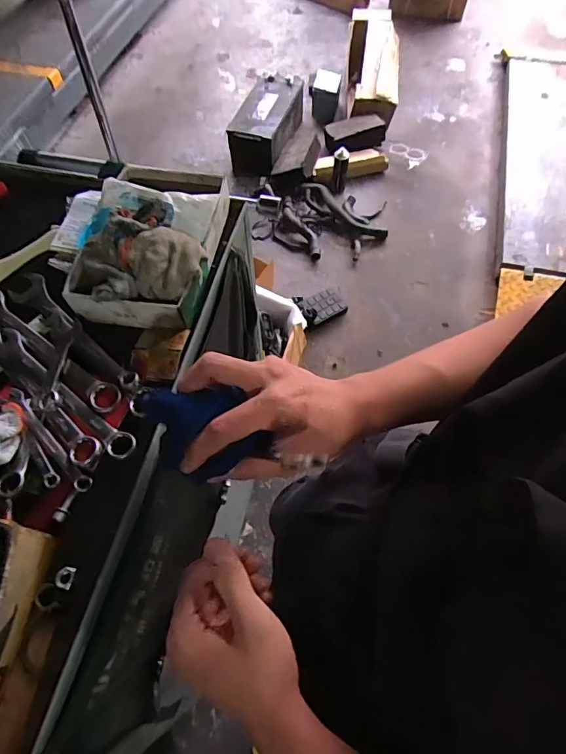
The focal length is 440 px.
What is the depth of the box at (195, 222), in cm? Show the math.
Opposite edges: (179, 171), (119, 325)
Physical span ≈ 20.1 cm
Apparent span = √((179 - 119)² + (325 - 171)²) = 165 px
Depth = focal length × physical span / apparent span = 440 × 20.1 / 165 = 53.6 cm
